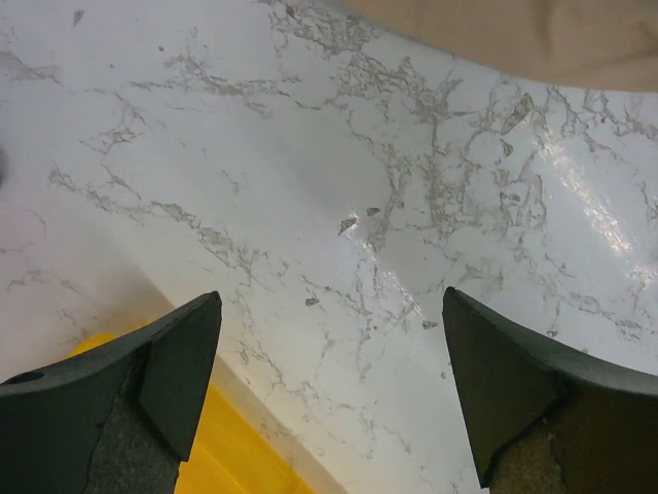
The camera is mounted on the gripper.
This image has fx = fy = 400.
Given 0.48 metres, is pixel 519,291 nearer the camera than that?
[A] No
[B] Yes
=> [B]
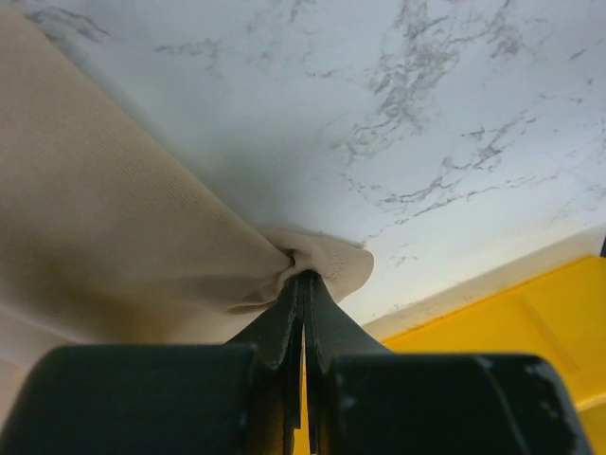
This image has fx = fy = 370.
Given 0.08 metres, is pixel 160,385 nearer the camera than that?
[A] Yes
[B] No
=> [A]
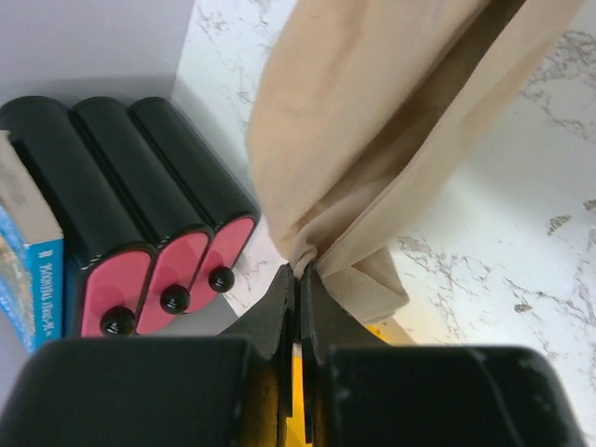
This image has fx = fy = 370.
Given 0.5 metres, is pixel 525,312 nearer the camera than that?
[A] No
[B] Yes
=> [B]
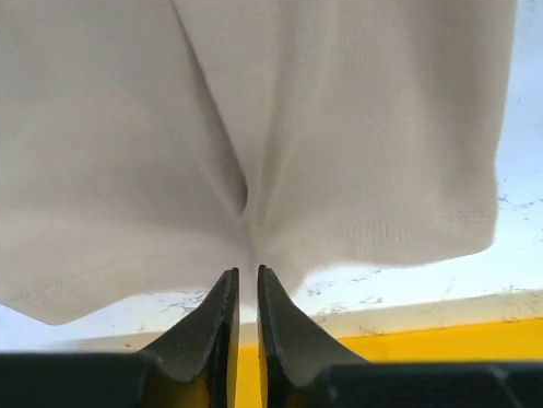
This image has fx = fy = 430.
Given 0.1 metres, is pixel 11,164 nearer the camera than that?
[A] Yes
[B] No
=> [B]
